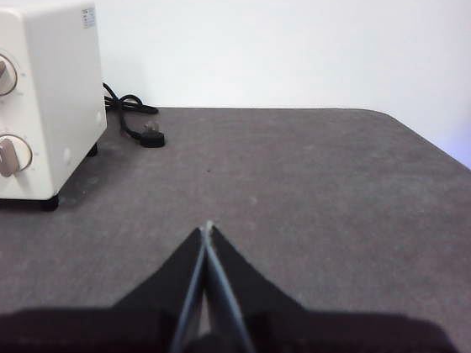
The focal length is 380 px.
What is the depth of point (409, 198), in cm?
45.9
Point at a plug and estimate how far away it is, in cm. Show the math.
Position in the image: (152, 139)
Opposite edges: (140, 134), (163, 134)
Size in pixels = 163 - 140 = 23 px
Actual size ~ 3.5 cm
Distance = focal length * actual size / size in pixels = 380 * 3.5 / 23 = 57.8 cm
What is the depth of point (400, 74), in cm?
75.3
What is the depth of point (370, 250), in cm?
36.7
